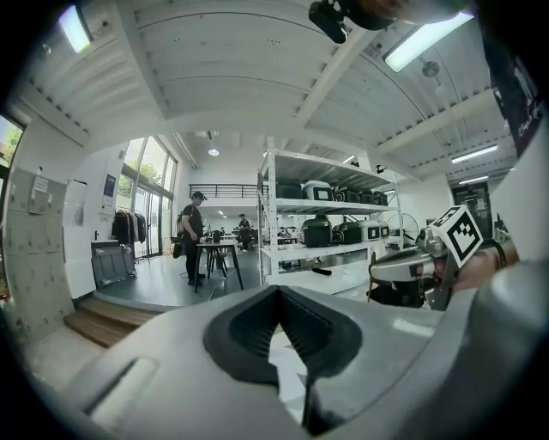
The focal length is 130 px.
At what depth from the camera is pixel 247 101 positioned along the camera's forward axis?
1296 mm

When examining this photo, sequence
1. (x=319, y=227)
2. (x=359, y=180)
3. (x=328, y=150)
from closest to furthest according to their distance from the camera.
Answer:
(x=319, y=227)
(x=359, y=180)
(x=328, y=150)

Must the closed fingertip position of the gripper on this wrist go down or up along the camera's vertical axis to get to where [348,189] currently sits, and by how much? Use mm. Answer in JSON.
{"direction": "up", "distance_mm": 381}

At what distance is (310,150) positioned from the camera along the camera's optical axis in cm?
587.6

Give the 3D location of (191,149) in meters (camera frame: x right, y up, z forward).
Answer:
(-3.806, 3.198, 4.835)

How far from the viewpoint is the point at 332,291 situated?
3.257 ft

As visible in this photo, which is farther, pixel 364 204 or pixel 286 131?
pixel 286 131

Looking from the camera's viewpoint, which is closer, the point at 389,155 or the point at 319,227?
the point at 319,227

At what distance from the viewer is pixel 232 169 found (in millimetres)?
5973

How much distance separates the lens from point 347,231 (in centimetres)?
125.8

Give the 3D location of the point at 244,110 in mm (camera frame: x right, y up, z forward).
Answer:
(-422, 1506, 1432)

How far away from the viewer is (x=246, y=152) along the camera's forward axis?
5998mm

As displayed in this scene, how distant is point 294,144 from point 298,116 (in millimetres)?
4687

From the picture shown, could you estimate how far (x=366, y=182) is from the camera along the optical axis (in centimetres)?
152.8

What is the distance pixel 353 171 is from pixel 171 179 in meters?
6.339

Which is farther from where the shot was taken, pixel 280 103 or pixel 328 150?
pixel 328 150

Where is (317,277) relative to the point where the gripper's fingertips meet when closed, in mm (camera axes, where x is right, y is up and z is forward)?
(473, -596, 1265)

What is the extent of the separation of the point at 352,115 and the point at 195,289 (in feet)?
11.412

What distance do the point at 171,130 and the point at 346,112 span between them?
2479 mm

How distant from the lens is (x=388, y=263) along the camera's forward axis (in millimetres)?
168

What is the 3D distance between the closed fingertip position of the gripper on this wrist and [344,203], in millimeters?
1221

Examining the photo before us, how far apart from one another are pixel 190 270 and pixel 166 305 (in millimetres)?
750

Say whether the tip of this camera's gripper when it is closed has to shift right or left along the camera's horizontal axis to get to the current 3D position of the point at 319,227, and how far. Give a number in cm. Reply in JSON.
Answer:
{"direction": "right", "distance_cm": 39.8}

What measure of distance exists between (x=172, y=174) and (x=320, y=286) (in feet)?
21.411

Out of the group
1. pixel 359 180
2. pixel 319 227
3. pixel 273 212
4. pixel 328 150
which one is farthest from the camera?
pixel 328 150

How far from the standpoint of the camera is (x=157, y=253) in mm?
3542

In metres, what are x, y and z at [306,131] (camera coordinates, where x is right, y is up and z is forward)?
(0.446, 1.295, 1.629)
